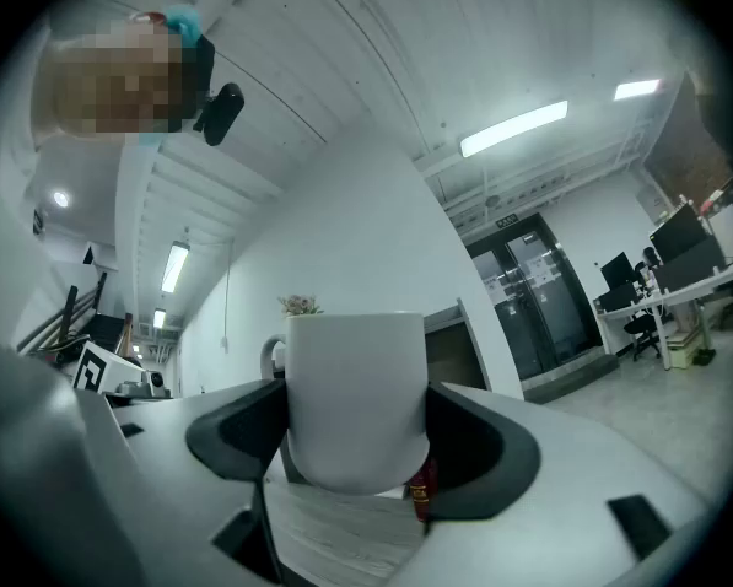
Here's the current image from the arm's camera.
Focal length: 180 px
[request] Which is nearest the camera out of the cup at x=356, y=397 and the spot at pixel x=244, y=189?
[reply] The cup at x=356, y=397 is closer.
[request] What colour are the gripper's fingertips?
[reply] The gripper's fingertips are black.
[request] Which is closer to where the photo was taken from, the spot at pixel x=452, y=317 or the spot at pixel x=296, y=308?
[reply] The spot at pixel x=452, y=317, it seems.
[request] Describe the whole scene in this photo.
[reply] A gripper with dark fingertips holds a mug in a fisheye view of an indoor workspace. Behind it are pale walls, a dark-framed double door, and desks with monitors on the right. Bright strip lights hang from the ceiling, and a person with a blurred-out face is at the upper left.
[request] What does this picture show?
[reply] It shows a wide-angle view from a gripper grasping a mug in an office-like room.
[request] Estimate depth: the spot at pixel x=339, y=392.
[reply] The depth is 68 mm.
